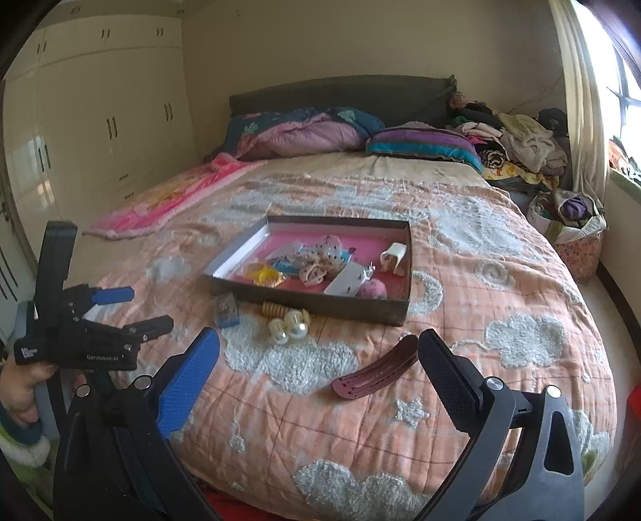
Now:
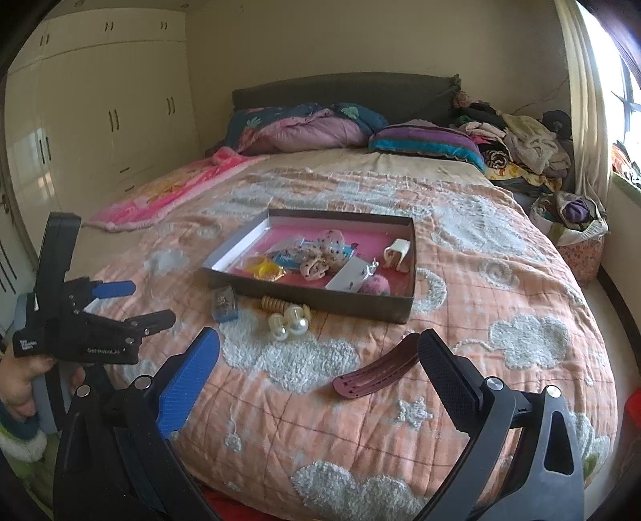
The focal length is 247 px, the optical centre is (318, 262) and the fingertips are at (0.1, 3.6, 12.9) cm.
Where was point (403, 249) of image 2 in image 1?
[399, 253]
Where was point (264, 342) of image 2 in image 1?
[265, 346]
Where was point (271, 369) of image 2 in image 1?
[273, 372]
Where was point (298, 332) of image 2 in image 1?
[298, 336]
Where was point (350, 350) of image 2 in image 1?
[348, 352]
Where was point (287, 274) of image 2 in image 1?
[287, 280]
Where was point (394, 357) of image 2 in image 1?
[392, 359]
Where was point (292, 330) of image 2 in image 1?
[292, 334]
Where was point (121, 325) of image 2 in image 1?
[120, 332]
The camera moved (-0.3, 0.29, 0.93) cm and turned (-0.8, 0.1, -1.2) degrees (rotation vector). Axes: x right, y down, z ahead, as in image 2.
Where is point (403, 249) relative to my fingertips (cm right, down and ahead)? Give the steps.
In image 1: (399, 253)
Lens distortion: small
With the camera's turn undone = (399, 253) rotated by (0.8, -0.1, 1.2) degrees = (399, 251)
Disparity in x = 399 - 403 = -4 px, too small to triangulate
Estimated depth ≈ 32.9 cm
Right of the camera ≈ 11.8 cm
Down from the camera ≈ -1.8 cm
From the fingertips = (right, down, depth) - fingertips = (11.8, -1.8, 32.9) - (0.1, 3.6, 12.9) = (11.7, -5.4, 20.0) cm
Between the fingers? no
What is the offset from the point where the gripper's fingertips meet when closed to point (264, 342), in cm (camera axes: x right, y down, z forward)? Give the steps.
In image 1: (265, 346)
Lens distortion: small
With the camera's turn undone = (265, 346) rotated by (0.8, -0.1, 1.2) degrees = (263, 341)
Disparity in x = 263 - 264 = -1 px, too small to triangulate
Estimated depth ≈ 27.6 cm
Right of the camera ≈ -6.4 cm
Down from the camera ≈ 9.4 cm
From the fingertips = (right, down, depth) - fingertips = (-6.4, 9.4, 27.6) - (0.1, 3.6, 12.9) = (-6.5, 5.8, 14.7) cm
Between the fingers? no
